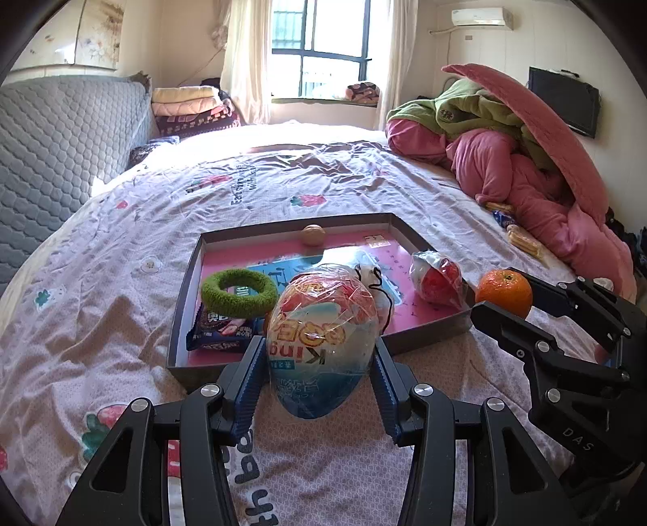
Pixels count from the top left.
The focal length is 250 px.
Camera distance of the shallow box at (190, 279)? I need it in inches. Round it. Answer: Measured from the camera, the shallow box at (190, 279) is 11 inches away.
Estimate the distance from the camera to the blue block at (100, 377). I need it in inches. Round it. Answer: I'd need a view that shows the blue block, and this one doesn't.
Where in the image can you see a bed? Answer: (121, 251)
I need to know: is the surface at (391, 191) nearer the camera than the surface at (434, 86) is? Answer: yes
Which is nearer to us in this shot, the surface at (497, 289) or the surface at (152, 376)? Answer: The surface at (497, 289) and the surface at (152, 376) differ in depth, and the closer of them is the surface at (497, 289).
